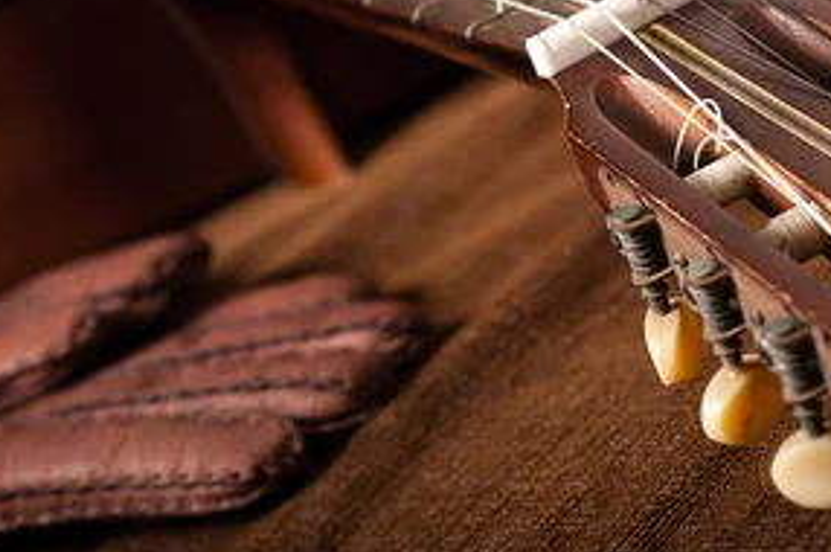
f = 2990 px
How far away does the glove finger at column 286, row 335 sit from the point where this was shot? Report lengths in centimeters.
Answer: around 74.6 centimeters
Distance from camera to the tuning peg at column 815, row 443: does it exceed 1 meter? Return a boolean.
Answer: false
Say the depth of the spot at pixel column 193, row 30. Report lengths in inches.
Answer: around 34.7 inches
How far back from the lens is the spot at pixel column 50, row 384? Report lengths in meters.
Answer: around 0.759 meters
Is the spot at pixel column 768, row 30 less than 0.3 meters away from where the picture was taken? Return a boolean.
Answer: false
